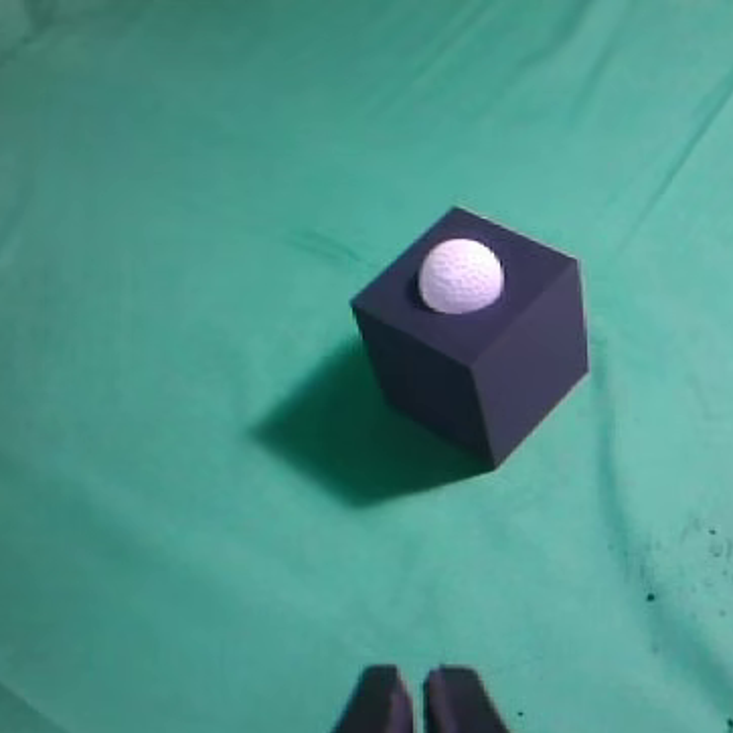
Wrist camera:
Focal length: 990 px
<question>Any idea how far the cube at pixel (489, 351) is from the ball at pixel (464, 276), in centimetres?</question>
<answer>about 4.0 cm</answer>
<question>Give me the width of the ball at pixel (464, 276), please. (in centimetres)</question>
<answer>about 4.0 cm</answer>
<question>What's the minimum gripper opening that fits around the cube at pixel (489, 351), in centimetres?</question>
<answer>about 12.1 cm</answer>
